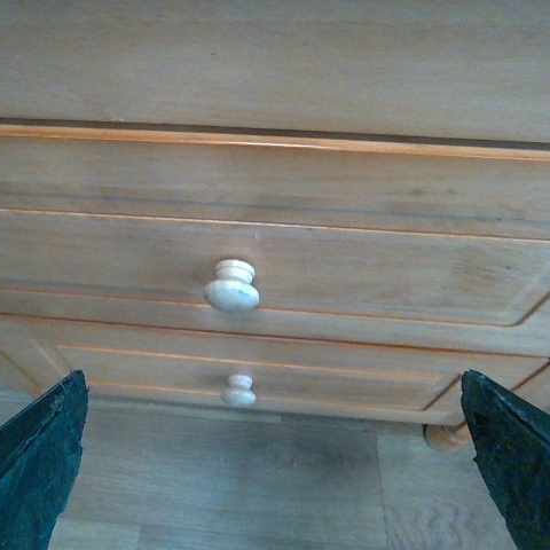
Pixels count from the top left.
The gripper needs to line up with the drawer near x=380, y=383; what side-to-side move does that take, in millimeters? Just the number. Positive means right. +95
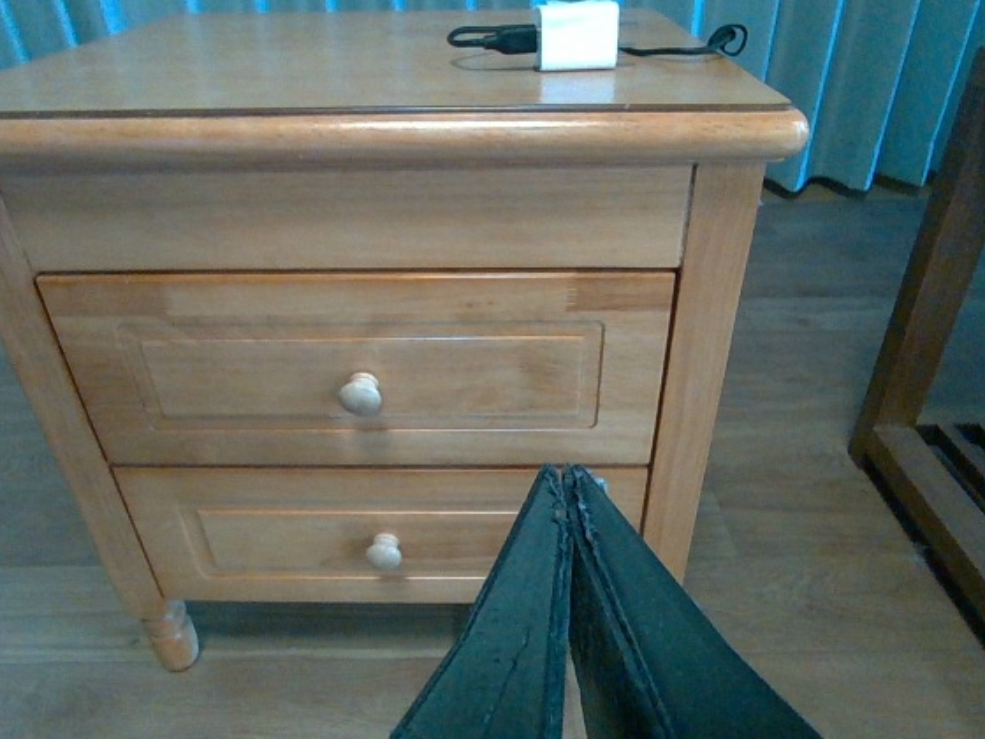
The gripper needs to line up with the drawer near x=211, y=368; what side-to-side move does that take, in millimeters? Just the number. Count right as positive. -179
